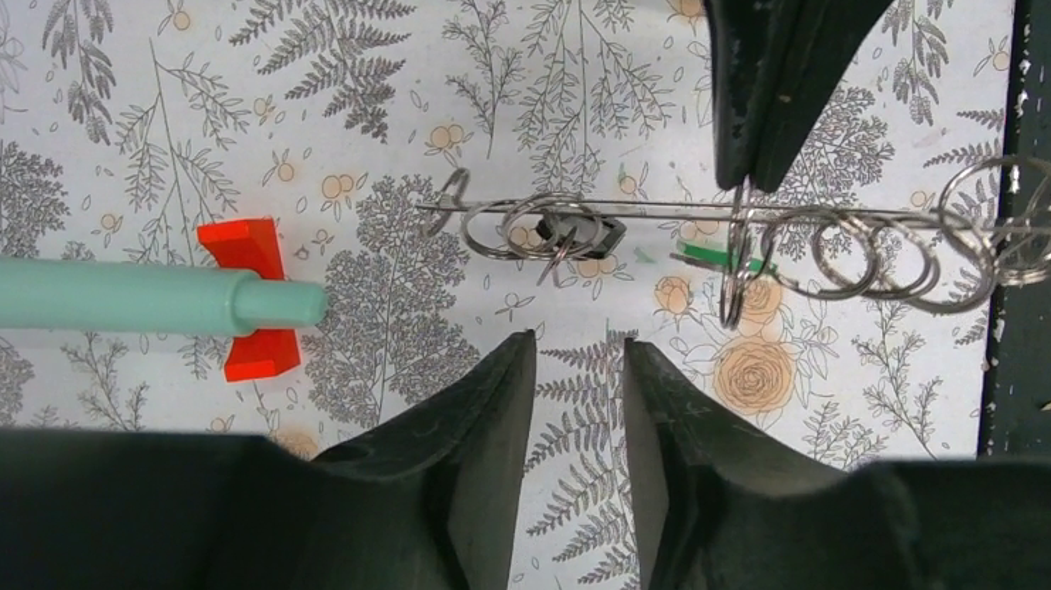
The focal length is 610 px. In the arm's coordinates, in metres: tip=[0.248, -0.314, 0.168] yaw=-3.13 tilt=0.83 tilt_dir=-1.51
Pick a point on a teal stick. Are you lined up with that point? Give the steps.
Teal stick: pixel (37, 294)
Where the gripper would land if it went straight down: (591, 302)
Gap right in the image ~ -0.252 m
Gap up in the image ~ 0.004 m
Image right, in the arm's axes = (cos(yaw), sin(yaw)) = (cos(-3.13), sin(-3.13)) = (-1.000, -0.012)
Image up, in the arm's axes = (-sin(yaw), cos(yaw)) = (0.012, -1.000)
Move = gap right * image right + gap up * image up = -0.252 * (-1.000, -0.012) + 0.004 * (0.012, -1.000) = (0.252, -0.001) m
Goal = tip + move = (0.248, -0.314) + (0.252, -0.001) = (0.500, -0.315) m
Distance to move = sqrt(0.252**2 + (-0.001)**2) = 0.252 m
Lined up (within 0.02 m)? 0.252 >= 0.02, so no
